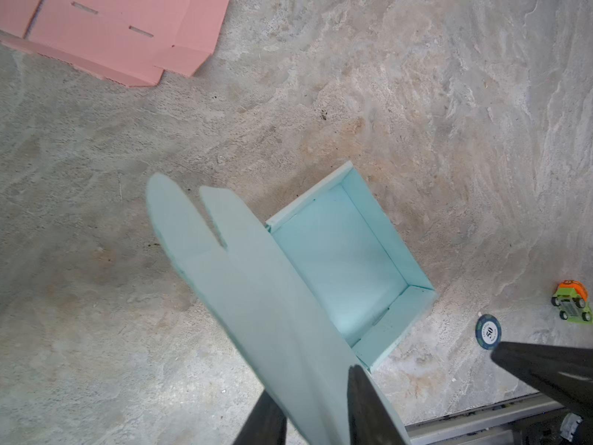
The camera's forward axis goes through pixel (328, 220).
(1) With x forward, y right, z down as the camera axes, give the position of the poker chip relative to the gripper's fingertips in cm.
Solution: 22.1, 21.9, 6.2
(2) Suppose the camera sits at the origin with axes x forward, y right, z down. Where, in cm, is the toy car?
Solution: 33.8, 35.0, 8.5
